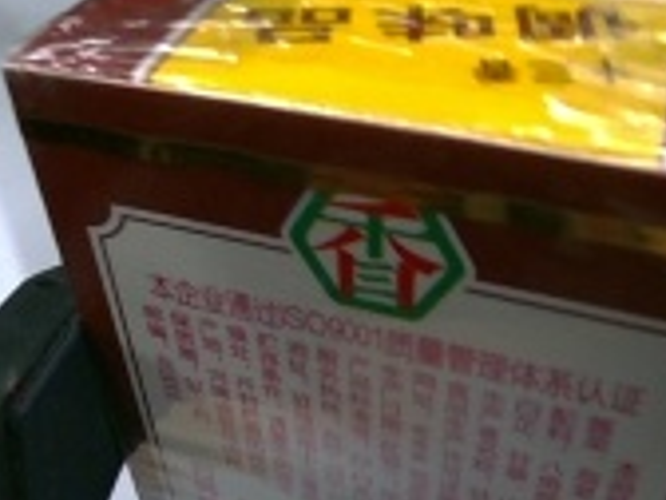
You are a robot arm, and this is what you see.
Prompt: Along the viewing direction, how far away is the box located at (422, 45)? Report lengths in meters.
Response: It's roughly 0.056 m from the lens.

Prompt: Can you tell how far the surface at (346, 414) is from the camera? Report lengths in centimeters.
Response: Estimated at 6.7 cm.

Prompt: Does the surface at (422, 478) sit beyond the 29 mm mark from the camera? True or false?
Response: true

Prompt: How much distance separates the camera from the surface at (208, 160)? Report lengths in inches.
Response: It's roughly 2.2 in from the lens.

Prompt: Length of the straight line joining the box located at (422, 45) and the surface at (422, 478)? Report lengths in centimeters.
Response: About 3.3 cm, straight-line.

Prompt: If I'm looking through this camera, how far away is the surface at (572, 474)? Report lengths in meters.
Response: The camera is 0.061 m from the surface at (572, 474).

